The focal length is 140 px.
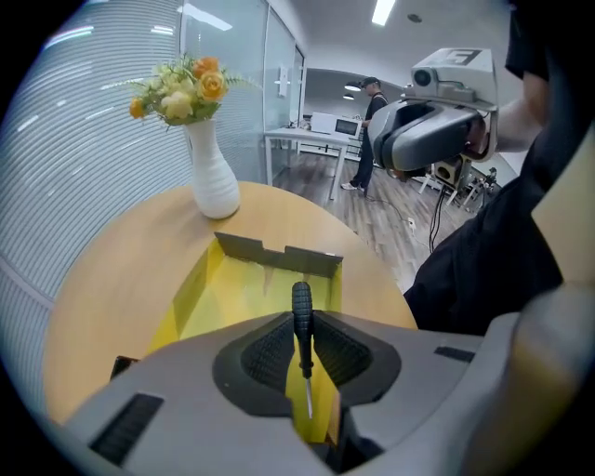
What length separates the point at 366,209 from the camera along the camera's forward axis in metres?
1.642

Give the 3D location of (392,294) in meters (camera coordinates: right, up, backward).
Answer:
(0.157, -0.093, -0.203)

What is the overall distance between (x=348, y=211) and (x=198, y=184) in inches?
62.39

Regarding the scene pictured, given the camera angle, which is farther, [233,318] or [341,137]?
[341,137]

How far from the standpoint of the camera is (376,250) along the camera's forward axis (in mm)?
1205

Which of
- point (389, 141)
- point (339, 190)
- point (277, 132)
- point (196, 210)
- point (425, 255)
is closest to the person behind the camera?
point (389, 141)

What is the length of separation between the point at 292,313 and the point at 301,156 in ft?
11.442

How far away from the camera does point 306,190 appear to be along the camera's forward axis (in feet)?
6.195

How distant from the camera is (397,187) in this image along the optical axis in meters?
2.230

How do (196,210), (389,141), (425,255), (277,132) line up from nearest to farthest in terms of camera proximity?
(389,141)
(196,210)
(425,255)
(277,132)

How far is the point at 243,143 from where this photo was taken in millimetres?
1131

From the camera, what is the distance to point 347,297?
202 millimetres

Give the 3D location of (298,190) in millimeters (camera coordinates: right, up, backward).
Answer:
(-17, 688, -1879)

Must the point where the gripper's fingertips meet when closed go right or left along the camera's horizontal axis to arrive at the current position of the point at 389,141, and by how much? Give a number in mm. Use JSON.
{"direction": "right", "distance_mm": 48}

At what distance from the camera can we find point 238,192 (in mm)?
304

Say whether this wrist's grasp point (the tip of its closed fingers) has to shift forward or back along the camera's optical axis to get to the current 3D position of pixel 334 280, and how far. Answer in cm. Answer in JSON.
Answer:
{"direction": "forward", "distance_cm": 8.6}

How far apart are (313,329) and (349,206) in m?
1.736

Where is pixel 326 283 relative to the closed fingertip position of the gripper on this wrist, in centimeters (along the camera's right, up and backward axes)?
(3.3, -1.4, -9.9)

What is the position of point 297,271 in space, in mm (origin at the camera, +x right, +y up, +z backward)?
(-3, -52, -219)

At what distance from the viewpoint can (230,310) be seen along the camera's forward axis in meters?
0.173

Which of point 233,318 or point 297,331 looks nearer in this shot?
point 297,331

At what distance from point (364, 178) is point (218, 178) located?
6.749ft

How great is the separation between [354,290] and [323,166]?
9.252 ft

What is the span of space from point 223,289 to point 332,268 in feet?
0.548

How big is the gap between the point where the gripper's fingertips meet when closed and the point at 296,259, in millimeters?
95

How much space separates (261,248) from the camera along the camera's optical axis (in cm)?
20.1

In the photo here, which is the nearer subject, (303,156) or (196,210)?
(196,210)
